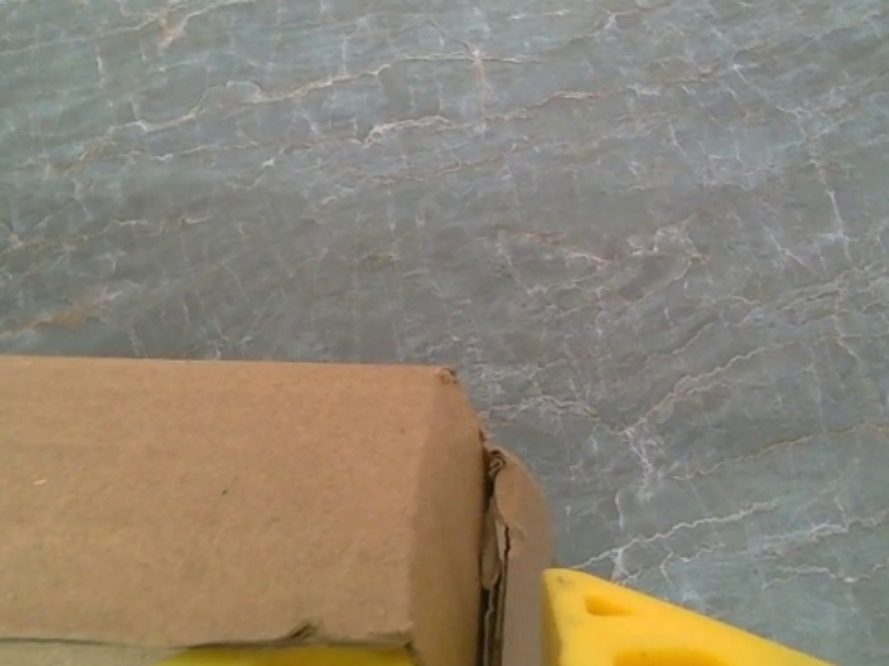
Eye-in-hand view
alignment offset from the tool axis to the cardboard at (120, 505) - Left: 41 millimetres / up: 21 millimetres
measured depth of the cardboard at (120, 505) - 79 millimetres
